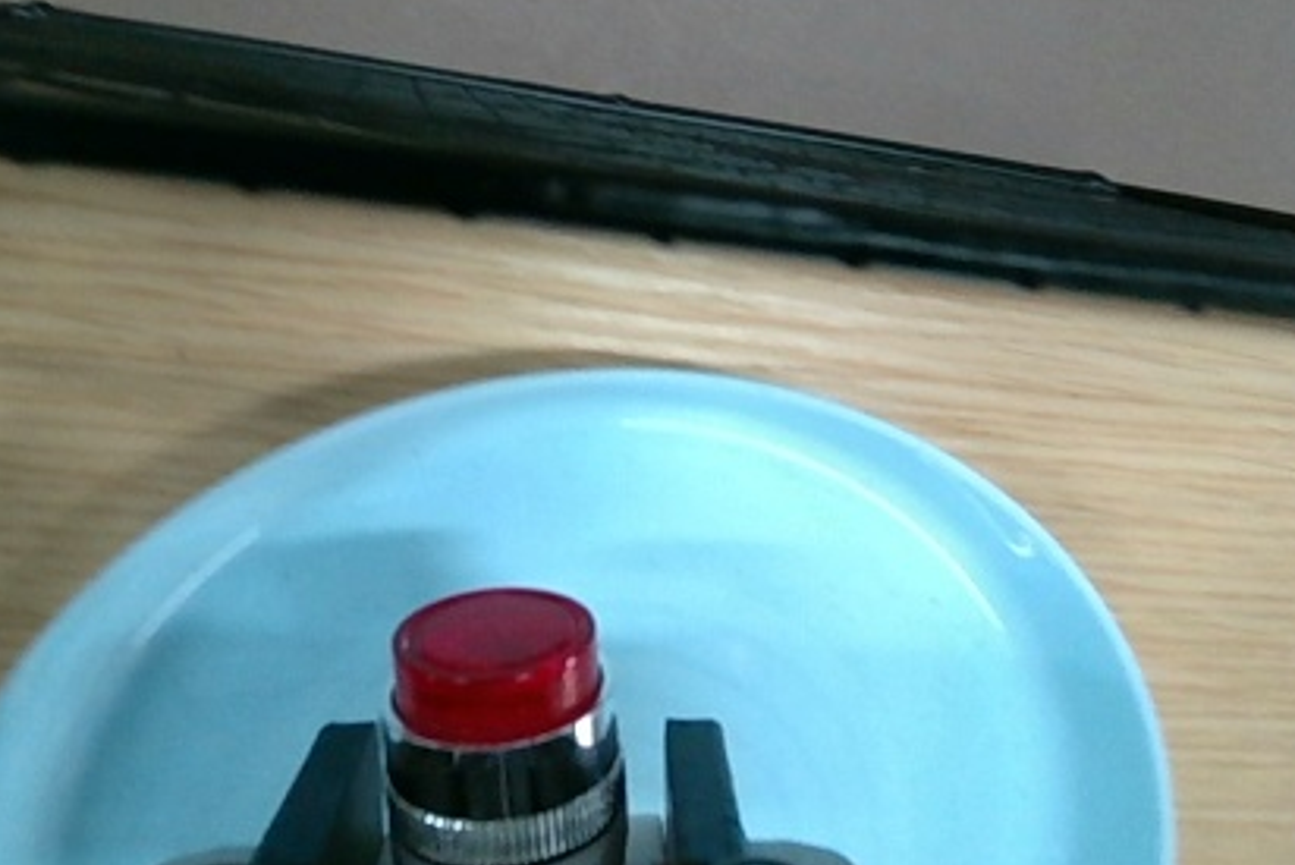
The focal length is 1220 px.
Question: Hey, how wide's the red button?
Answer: 2.2 cm

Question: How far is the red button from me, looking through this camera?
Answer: 13.1 cm

